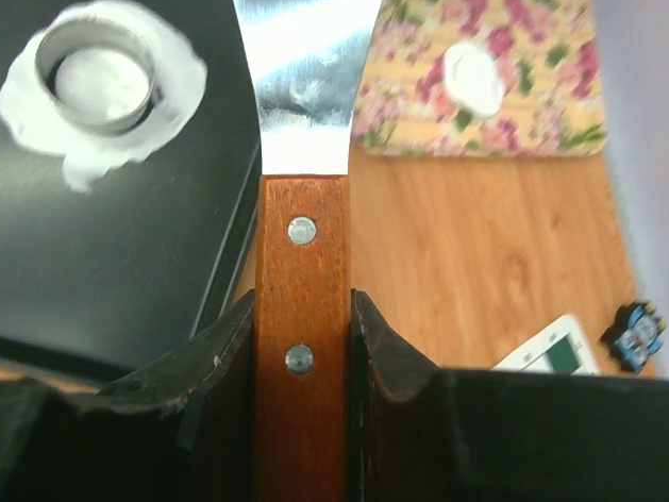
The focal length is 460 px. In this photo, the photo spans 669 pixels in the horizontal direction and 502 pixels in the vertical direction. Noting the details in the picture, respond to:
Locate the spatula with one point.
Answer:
[308,60]

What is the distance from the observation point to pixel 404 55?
414mm

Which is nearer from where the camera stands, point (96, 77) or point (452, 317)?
point (96, 77)

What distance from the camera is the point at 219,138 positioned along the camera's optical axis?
351 millimetres

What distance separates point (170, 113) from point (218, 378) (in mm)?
308

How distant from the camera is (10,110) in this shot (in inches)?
11.76

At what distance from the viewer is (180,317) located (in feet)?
1.085

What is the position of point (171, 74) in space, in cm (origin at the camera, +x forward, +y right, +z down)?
(33.9, -12.3, -13.3)

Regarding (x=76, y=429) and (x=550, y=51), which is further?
(x=550, y=51)

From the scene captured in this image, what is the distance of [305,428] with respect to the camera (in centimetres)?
10.2

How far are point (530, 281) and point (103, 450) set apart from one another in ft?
1.531

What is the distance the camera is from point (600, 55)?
498 mm

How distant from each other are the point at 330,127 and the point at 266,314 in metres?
0.051

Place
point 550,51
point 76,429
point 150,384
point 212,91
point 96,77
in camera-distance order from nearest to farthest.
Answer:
point 76,429 → point 150,384 → point 96,77 → point 212,91 → point 550,51

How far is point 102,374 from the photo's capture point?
11.77 inches

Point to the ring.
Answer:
[96, 38]

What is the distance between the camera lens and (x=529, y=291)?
17.86 inches

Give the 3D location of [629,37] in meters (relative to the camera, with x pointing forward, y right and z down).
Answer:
(0.468, 0.299, -0.217)

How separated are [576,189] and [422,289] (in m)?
0.217
